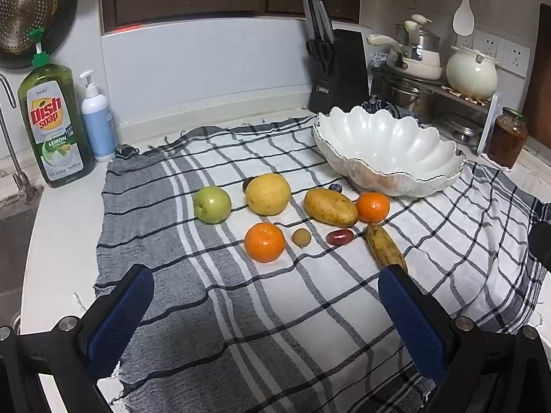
direction to move the green bottle seen at 56,126 to reach the checked cloth seen at 269,331, left or right: right
the green bottle seen at 56,126 is the destination; in depth from the camera, the checked cloth seen at 269,331 goes farther
Sliding the checked cloth seen at 269,331 over to the orange seen at 265,242 would move it in the image in this vertical direction: up.
For the green apple to get to the green bottle seen at 56,126, it must be dragged across the image to the left.
Since the green bottle seen at 56,126 won't move, the mango must go to the left in the image to meet it.
